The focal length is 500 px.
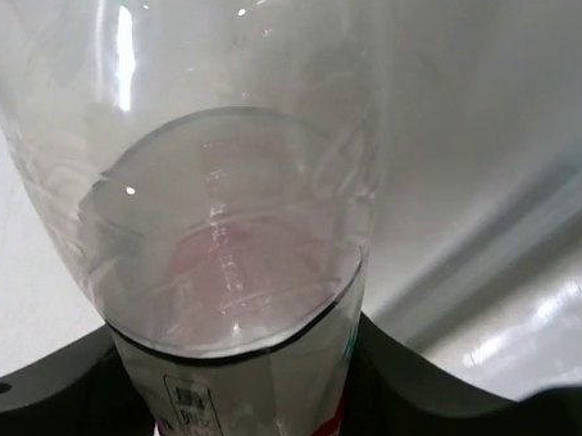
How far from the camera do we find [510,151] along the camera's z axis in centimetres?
16.8

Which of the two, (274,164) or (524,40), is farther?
(274,164)

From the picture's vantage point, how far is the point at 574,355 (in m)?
0.247

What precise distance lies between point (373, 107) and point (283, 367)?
0.099 meters

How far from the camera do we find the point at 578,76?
14.8cm

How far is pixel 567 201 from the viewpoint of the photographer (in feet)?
0.597

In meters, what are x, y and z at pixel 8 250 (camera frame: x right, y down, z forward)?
(-0.131, 0.015, 0.226)

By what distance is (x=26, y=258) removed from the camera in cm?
22.9

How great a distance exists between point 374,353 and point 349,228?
10.0 centimetres

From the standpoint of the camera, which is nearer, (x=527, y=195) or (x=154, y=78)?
(x=154, y=78)

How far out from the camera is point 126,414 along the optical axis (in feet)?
0.318

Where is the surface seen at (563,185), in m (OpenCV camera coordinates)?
(0.094, -0.011, 0.177)

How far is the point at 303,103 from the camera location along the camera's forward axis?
0.159 meters

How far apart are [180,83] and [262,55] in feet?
0.092

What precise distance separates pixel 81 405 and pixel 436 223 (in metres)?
0.151

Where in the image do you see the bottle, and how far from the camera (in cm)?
[235, 352], 8.3 cm

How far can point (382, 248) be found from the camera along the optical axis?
20.5 centimetres

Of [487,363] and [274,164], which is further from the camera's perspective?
[487,363]
